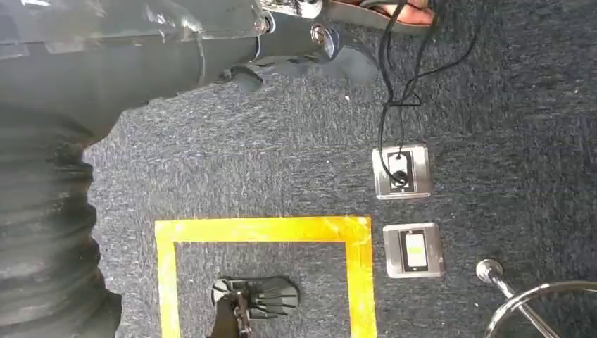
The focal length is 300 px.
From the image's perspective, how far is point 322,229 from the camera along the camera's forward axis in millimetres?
699

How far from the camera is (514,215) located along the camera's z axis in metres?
0.59

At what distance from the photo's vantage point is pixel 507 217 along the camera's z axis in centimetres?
59.8

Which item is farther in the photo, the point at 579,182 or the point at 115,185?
the point at 115,185

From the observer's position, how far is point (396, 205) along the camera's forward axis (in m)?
0.66

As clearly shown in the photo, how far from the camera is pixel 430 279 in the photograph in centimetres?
63.7

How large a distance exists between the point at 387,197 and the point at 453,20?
0.39m

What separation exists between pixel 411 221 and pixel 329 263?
20.7 cm

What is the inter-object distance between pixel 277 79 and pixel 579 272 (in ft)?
2.41

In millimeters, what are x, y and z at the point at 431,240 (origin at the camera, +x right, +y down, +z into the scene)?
(272, 149, 634)

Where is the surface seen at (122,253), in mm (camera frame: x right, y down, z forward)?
(-520, 240, 860)

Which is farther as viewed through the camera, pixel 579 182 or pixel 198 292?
pixel 198 292

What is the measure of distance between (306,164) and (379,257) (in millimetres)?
265

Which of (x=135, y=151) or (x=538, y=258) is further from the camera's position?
(x=135, y=151)

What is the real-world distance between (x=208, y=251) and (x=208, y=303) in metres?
0.14

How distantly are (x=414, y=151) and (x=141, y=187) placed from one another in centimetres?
71.7

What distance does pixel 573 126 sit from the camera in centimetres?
56.9

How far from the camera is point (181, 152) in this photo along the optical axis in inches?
31.28

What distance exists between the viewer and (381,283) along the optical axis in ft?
2.18

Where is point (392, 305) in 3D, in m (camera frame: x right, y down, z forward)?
(0.196, 0.299, 0.659)

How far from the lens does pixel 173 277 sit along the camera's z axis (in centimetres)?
81.5
